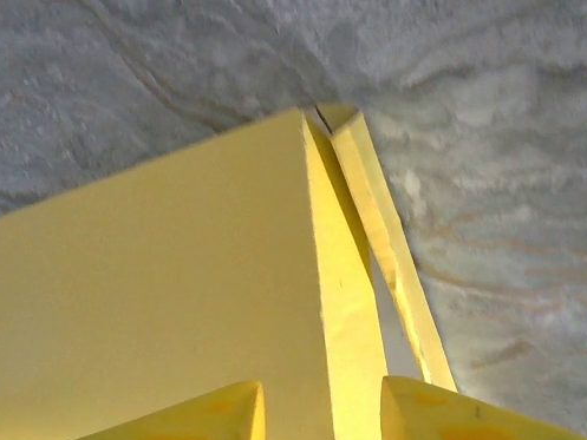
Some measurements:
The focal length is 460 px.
Operator: What depth would a depth sensor at the camera report for pixel 33,11? In centimetres, please.
Robot: roughly 20.5 centimeters
Operator: how far is pixel 33,11 from pixel 579,254 in real life
In centimetres, please.
Robot: roughly 23.5 centimeters
Operator: Estimate the camera's range to pixel 579,254. In centimetres, please.
Robot: roughly 13.8 centimeters
Operator: I'm wondering how far pixel 575,166 is from pixel 199,224. In centimetres, please.
Robot: roughly 11.6 centimeters
